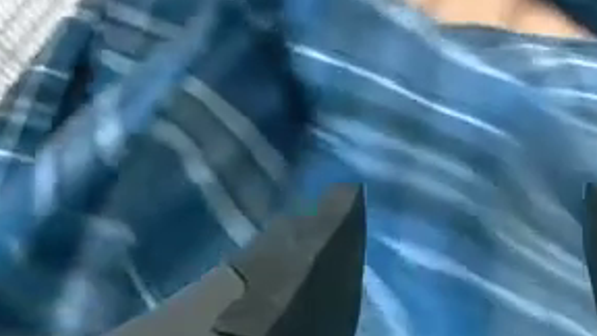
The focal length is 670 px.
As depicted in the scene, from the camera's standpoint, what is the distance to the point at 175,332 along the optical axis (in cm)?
6.4

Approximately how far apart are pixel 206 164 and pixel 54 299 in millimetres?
63

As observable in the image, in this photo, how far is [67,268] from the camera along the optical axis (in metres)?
0.240

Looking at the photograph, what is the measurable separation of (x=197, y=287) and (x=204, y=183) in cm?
17.7

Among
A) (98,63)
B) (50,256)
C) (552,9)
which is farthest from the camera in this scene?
(552,9)

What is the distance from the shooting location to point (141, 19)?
273 millimetres

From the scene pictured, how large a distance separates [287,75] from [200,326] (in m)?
0.197

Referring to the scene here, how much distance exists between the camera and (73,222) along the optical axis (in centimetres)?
23.8

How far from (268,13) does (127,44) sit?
0.059 metres

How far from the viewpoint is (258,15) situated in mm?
252

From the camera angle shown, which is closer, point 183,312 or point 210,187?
point 183,312

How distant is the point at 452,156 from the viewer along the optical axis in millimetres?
242

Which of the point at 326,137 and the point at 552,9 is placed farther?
the point at 552,9

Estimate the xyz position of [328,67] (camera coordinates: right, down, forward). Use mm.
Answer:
(12, -37, 249)

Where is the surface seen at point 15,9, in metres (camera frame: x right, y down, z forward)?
(-0.103, -0.060, 0.265)

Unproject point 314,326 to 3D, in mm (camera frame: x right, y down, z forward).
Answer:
(2, 17, 76)

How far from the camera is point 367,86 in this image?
246 mm

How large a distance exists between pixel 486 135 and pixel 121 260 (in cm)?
13.3

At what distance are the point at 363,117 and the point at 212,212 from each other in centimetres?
6.3

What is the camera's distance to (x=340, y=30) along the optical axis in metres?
0.247

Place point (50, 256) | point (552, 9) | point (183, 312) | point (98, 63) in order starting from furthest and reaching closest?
point (552, 9), point (98, 63), point (50, 256), point (183, 312)

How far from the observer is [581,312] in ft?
0.753
